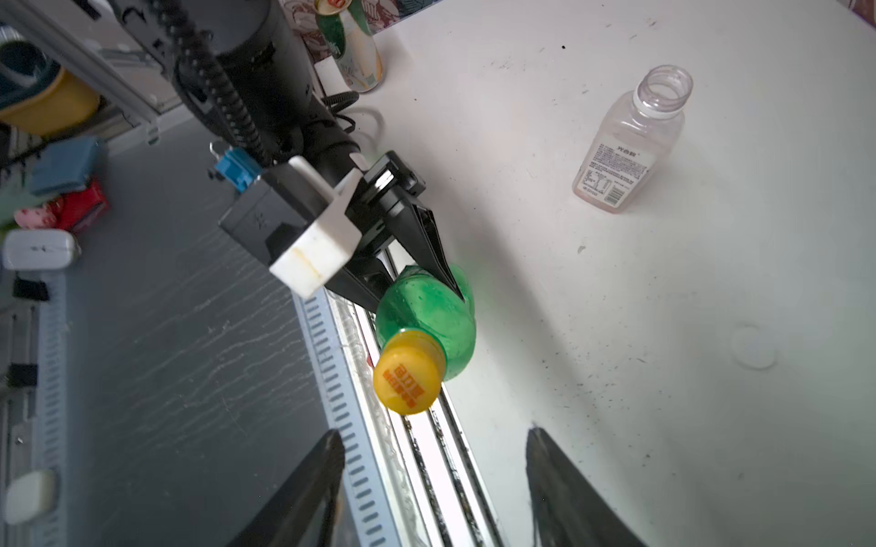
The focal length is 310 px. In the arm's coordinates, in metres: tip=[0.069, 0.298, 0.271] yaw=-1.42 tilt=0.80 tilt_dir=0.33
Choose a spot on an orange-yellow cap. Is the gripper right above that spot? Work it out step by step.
Orange-yellow cap: pixel (407, 379)
Where the gripper would land: (480, 396)
Offset right in the image ≈ -0.017 m
Offset up in the image ≈ 0.018 m
Image right, in the arm's axes = (cos(yaw), sin(yaw)) = (cos(-1.42), sin(-1.42)) = (0.150, -0.989)
Image up, in the arm's axes = (-sin(yaw), cos(yaw)) = (0.989, 0.150)
Move = offset right × image right + offset up × image up = -0.017 × (0.150, -0.989) + 0.018 × (0.989, 0.150) = (0.015, 0.020) m
New position = tip + move = (0.069, 0.298) + (0.015, 0.020) = (0.084, 0.318) m
Distance to move = √(0.015² + 0.020²) = 0.025 m
Lined up (within 0.02 m)? 0.025 ≥ 0.02, so no
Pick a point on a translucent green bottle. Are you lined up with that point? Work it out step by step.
Translucent green bottle: pixel (426, 318)
Where the gripper would land: (480, 396)
Offset right in the image ≈ -0.017 m
Offset up in the image ≈ 0.047 m
Image right, in the arm's axes = (cos(yaw), sin(yaw)) = (cos(-1.42), sin(-1.42)) = (0.150, -0.989)
Image up, in the arm's axes = (-sin(yaw), cos(yaw)) = (0.989, 0.150)
Move = offset right × image right + offset up × image up = -0.017 × (0.150, -0.989) + 0.047 × (0.989, 0.150) = (0.044, 0.024) m
New position = tip + move = (0.069, 0.298) + (0.044, 0.024) = (0.113, 0.322) m
Distance to move = √(0.044² + 0.024²) = 0.050 m
Lined up (within 0.02 m)? 0.050 ≥ 0.02, so no
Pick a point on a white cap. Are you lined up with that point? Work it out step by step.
White cap: pixel (753, 349)
Where the gripper would land: (480, 396)
Offset right in the image ≈ 0.285 m
Offset up in the image ≈ 0.047 m
Image right, in the arm's axes = (cos(yaw), sin(yaw)) = (cos(-1.42), sin(-1.42)) = (0.150, -0.989)
Image up, in the arm's axes = (-sin(yaw), cos(yaw)) = (0.989, 0.150)
Move = offset right × image right + offset up × image up = 0.285 × (0.150, -0.989) + 0.047 × (0.989, 0.150) = (0.089, -0.275) m
New position = tip + move = (0.069, 0.298) + (0.089, -0.275) = (0.158, 0.023) m
Distance to move = √(0.089² + (-0.275)²) = 0.289 m
Lined up (within 0.02 m)? 0.289 ≥ 0.02, so no
